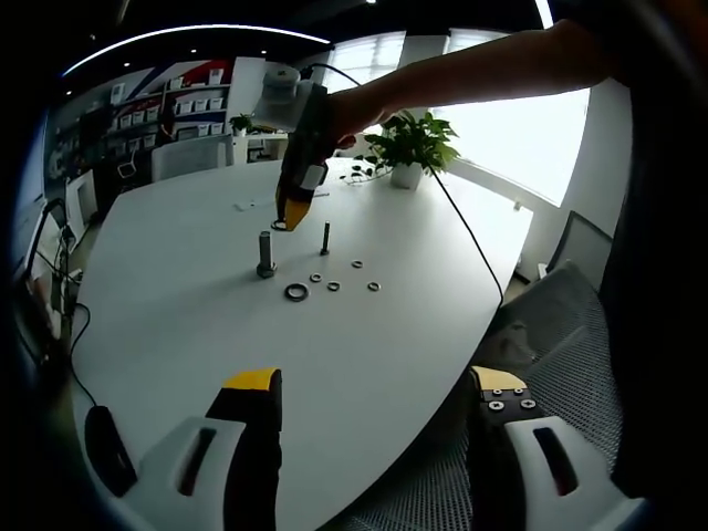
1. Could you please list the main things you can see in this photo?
Table, bolts, washers, grippers, potted plants, chairs, shelves, windows, a person's arm
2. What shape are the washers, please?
They are round, flat rings with a hole in the middle.
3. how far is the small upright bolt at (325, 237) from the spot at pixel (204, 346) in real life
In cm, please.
roughly 27.0 centimeters
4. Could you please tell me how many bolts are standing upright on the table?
There are two bolts standing upright on the table.
